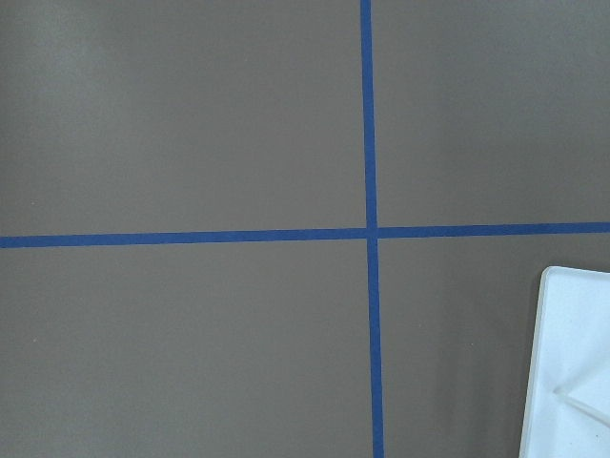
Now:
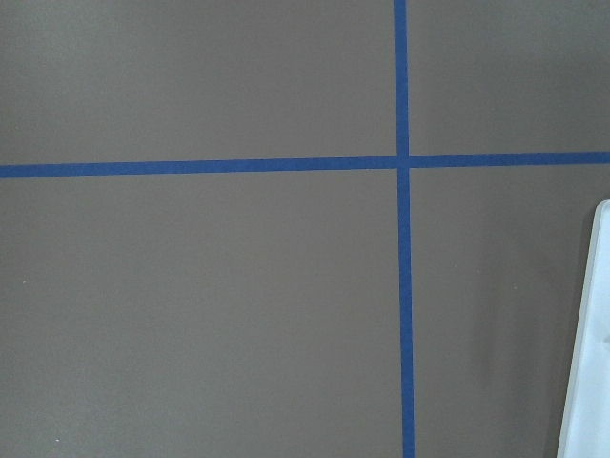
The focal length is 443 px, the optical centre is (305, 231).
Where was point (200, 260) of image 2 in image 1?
[192, 320]
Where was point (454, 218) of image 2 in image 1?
[417, 282]
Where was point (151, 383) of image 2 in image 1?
[146, 431]
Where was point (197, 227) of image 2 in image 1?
[190, 291]
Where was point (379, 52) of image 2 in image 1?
[351, 138]
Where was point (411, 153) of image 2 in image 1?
[379, 225]
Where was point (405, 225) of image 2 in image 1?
[374, 289]
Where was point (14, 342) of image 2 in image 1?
[24, 394]
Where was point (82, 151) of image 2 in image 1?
[90, 224]
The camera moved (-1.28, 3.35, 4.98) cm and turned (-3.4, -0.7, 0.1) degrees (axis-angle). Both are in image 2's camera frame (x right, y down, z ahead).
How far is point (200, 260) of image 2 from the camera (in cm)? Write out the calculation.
Match in image 1: (192, 320)
Lens distortion: small
With the camera's turn undone = (192, 320) rotated by (3.4, 0.7, -0.1) degrees = (199, 293)
Disparity in y = 293 - 260 = 33 px
Pixels from centre = 293 - 231 = 62 px
Depth = (focal length * move down - pixels from centre * move ahead) / disparity = (443 * 3.35 - 62 * 4.98) / 33 = (1484.05 - 308.76) / 33 = 1175.29 / 33 = 35.6 cm
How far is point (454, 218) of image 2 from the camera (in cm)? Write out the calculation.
Match in image 1: (417, 282)
Lens distortion: small
With the camera's turn undone = (417, 282) rotated by (3.4, 0.7, -0.1) degrees = (422, 255)
Disparity in y = 255 - 218 = 37 px
Pixels from centre = 255 - 231 = 24 px
Depth = (focal length * move down - pixels from centre * move ahead) / disparity = (443 * 3.35 - 24 * 4.98) / 37 = (1484.05 - 119.52) / 37 = 1364.53 / 37 = 36.9 cm
